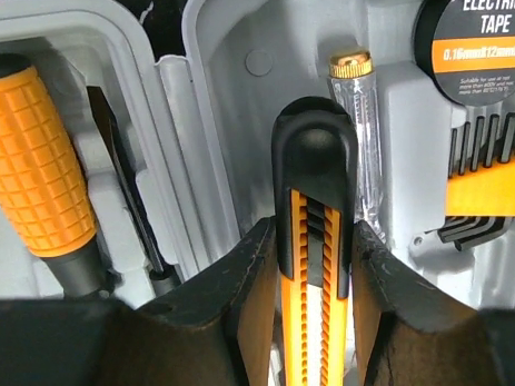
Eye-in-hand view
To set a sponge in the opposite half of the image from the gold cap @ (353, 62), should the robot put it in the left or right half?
left
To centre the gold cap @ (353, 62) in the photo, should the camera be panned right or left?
right
